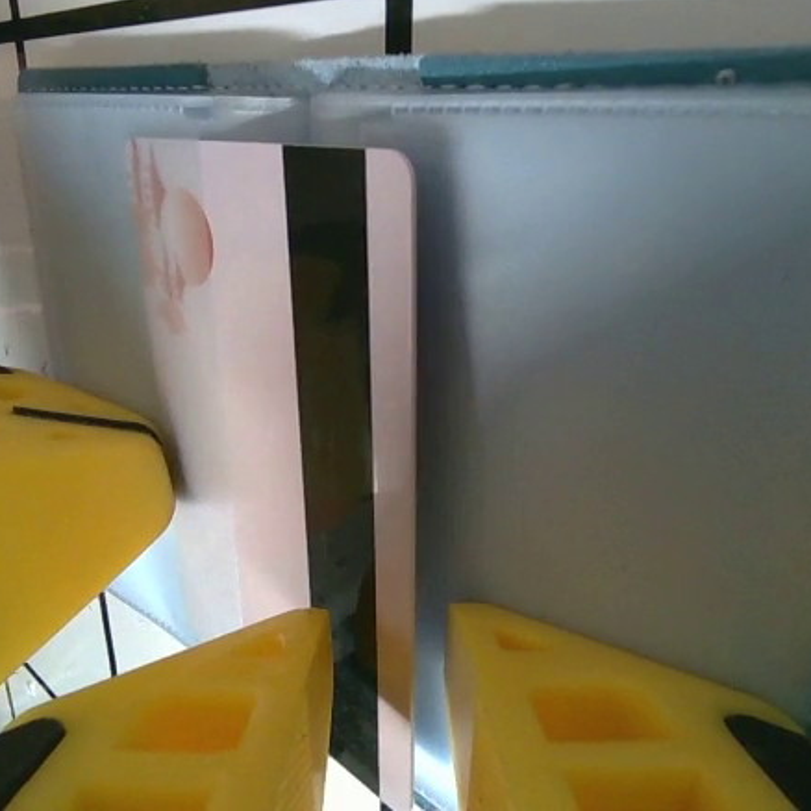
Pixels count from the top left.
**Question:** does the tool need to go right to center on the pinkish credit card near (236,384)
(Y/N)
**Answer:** N.

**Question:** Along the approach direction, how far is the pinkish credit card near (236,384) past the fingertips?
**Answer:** 0.023 m forward.

